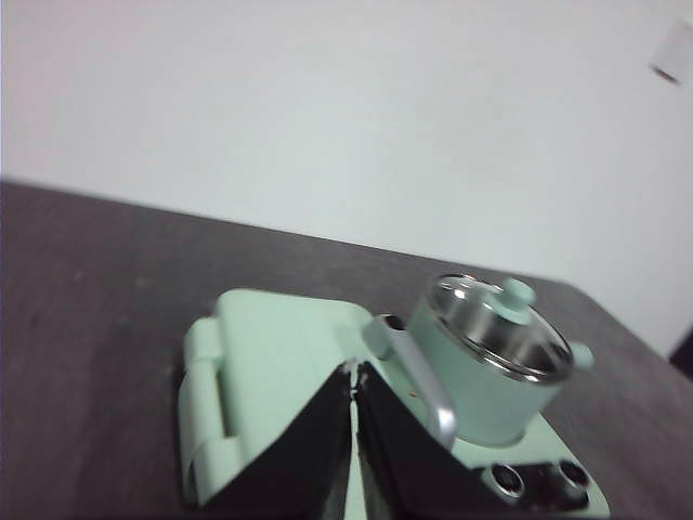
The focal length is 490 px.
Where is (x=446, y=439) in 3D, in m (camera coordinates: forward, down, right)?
(0.363, 0.132, 0.068)

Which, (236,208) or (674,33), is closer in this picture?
(236,208)

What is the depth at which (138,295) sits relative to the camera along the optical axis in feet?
1.77

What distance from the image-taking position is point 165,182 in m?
0.71

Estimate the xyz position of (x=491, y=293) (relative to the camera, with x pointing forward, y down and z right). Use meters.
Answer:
(0.500, 0.033, 0.138)

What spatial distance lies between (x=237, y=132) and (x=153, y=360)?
0.37 m

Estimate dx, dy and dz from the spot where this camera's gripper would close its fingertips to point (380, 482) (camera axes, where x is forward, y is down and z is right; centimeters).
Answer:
(-4.1, 0.7, 0.3)

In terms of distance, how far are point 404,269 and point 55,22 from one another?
0.60 metres

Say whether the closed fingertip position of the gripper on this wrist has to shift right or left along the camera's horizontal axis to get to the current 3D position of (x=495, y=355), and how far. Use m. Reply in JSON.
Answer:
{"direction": "right", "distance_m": 0.120}

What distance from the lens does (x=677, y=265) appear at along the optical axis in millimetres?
1295

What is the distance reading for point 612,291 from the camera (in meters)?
1.26

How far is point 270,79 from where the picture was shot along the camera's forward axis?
68.4 cm

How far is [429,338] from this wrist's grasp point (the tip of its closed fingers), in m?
0.34

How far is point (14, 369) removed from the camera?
0.40 metres

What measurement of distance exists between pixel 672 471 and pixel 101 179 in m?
0.86

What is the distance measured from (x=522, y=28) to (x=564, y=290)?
0.57 metres

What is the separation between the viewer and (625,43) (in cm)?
84.9

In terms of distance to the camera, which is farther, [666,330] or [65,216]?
[666,330]

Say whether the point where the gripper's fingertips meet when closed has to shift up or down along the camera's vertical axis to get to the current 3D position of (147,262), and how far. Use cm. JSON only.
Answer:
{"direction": "up", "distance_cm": 2.7}

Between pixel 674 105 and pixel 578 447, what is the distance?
2.405 ft

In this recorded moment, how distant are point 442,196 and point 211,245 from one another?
43.0 cm

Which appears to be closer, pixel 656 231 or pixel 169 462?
pixel 169 462

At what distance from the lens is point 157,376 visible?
1.491 feet

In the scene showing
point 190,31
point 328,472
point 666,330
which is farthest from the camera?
point 666,330

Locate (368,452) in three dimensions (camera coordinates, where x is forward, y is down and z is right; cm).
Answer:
(9.4, 3.7, 0.3)

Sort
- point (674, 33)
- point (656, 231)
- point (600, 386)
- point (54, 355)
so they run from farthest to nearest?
point (656, 231)
point (674, 33)
point (600, 386)
point (54, 355)

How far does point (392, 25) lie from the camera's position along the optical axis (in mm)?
701
